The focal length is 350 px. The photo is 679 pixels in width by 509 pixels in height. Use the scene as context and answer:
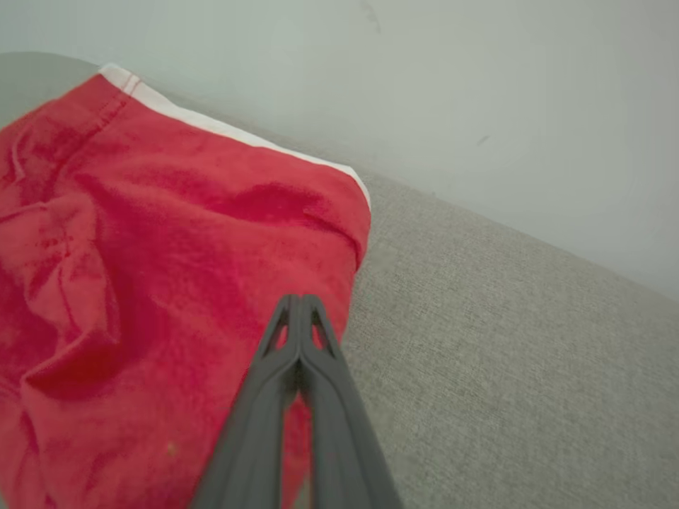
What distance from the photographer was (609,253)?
416mm

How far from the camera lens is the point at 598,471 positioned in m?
0.127

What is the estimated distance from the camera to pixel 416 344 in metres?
0.155

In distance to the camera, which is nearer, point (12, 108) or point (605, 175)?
point (12, 108)

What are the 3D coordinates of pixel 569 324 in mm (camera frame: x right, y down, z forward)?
(111, 34, 179)

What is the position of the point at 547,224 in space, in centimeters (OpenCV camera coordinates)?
(23.8, -3.4, 43.1)

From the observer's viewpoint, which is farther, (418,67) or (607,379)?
(418,67)

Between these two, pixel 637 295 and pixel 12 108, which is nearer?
pixel 637 295

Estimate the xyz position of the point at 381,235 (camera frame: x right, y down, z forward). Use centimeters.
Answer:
(2.3, -1.2, 21.1)

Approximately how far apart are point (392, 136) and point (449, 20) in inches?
5.00

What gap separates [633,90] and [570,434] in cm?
33.5

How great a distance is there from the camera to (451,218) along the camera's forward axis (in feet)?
0.779

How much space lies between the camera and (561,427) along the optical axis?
137mm

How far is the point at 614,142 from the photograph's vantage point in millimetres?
360

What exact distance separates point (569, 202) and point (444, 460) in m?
0.378

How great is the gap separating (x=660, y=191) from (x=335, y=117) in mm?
350

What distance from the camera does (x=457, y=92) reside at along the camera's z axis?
1.312 feet

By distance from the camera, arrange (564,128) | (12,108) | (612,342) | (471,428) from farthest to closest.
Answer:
(564,128)
(12,108)
(612,342)
(471,428)

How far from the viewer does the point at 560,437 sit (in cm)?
13.4

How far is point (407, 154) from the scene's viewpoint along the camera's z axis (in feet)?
1.506

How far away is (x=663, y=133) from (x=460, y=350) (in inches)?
13.15

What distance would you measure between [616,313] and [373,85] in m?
0.339

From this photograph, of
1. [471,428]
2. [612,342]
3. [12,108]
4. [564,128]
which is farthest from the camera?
[564,128]
